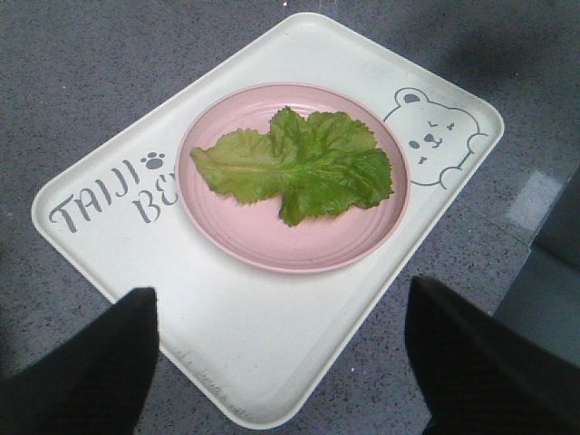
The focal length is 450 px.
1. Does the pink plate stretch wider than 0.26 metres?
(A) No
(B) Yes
(A)
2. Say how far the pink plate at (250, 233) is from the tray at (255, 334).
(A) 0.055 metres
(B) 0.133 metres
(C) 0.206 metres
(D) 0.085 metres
(D)
